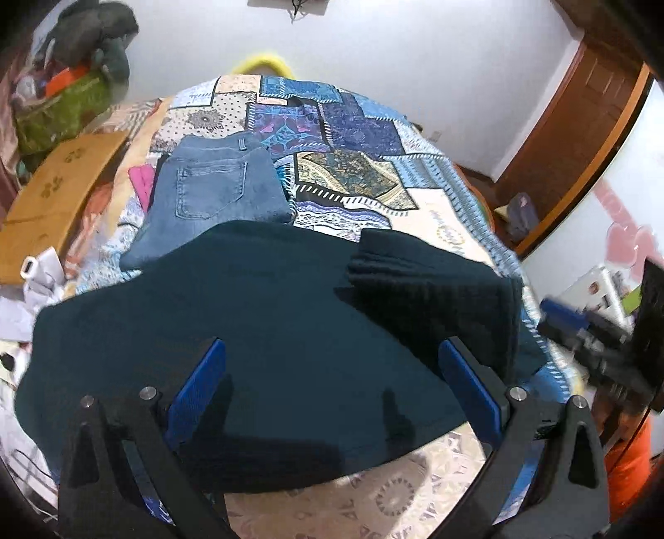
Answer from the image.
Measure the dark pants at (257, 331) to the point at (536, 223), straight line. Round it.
2.00m
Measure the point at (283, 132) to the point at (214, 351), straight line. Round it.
0.60m
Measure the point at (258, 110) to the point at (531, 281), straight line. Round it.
1.58m
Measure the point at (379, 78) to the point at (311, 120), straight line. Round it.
1.07m
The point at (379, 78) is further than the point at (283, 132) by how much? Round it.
0.68m
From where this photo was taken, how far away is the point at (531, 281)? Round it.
1.18m
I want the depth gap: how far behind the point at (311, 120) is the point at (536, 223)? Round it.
0.82m
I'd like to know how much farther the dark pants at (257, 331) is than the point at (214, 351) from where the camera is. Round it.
0.09m
